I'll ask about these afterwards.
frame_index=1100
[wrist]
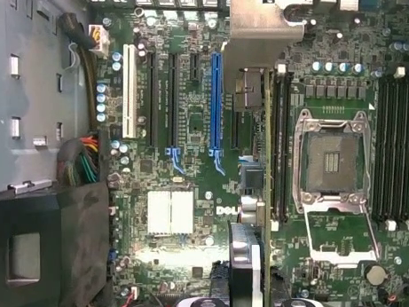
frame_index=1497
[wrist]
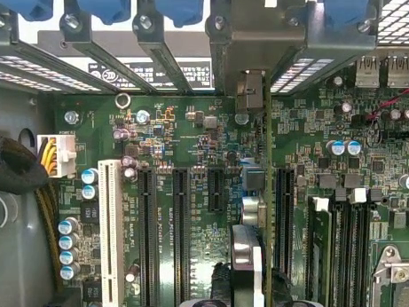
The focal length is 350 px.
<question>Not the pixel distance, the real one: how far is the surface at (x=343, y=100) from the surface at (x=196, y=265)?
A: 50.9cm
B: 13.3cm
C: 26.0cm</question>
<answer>B</answer>
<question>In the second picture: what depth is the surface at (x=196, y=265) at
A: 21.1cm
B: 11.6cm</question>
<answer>A</answer>
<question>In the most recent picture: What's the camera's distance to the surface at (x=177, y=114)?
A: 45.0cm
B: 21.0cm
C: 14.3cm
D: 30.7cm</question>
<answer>B</answer>
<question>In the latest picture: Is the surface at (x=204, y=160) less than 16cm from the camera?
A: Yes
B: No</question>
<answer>B</answer>
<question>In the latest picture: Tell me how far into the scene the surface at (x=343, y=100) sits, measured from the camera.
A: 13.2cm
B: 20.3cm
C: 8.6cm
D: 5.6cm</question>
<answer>B</answer>
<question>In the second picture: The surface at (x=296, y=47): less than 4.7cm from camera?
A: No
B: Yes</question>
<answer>A</answer>
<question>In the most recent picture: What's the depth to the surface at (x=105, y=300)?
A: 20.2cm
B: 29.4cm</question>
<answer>A</answer>
